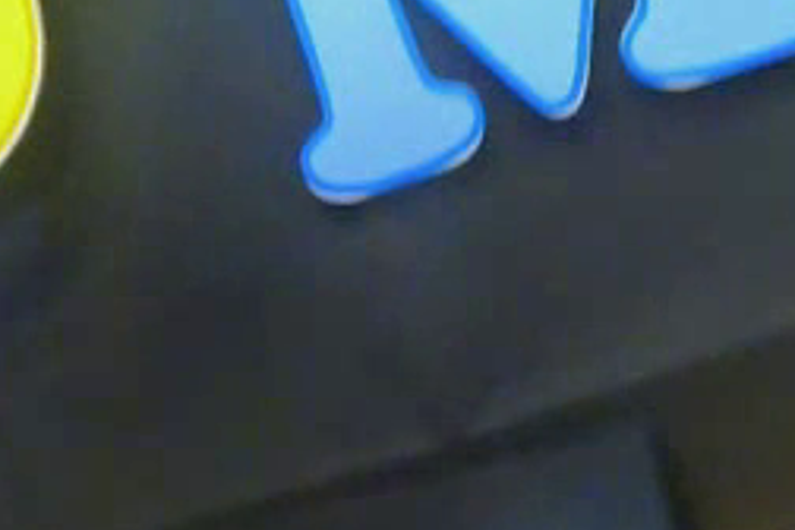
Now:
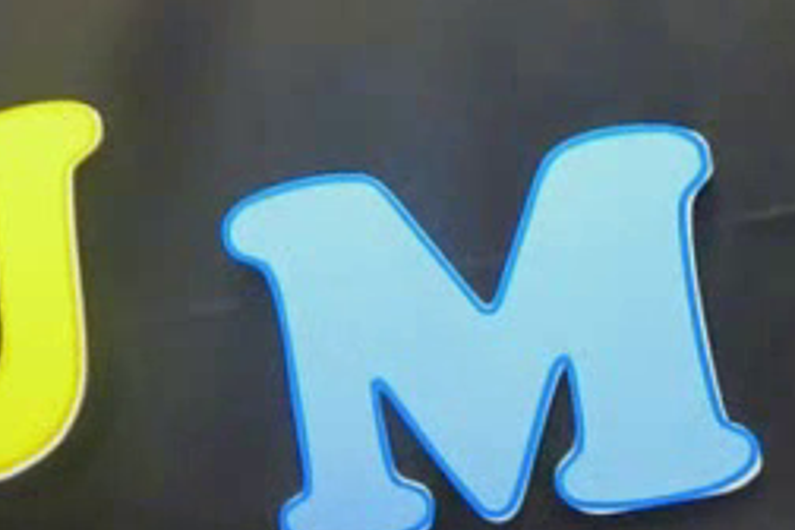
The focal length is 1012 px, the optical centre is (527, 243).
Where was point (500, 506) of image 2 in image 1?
[561, 95]
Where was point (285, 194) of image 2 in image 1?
out of view
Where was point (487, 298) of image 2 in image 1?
out of view
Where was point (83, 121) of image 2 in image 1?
out of view
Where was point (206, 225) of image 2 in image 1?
out of view
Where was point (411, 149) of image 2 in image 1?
out of view
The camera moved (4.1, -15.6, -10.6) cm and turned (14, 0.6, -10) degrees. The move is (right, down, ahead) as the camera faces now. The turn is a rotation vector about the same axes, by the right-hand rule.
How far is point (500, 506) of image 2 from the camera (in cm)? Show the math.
Match in image 1: (561, 95)
Lens distortion: too large to triangulate
Depth ≈ 68.6 cm
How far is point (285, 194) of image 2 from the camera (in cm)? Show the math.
Match in image 1: out of view, so can't triangulate
Depth ≈ 71.0 cm
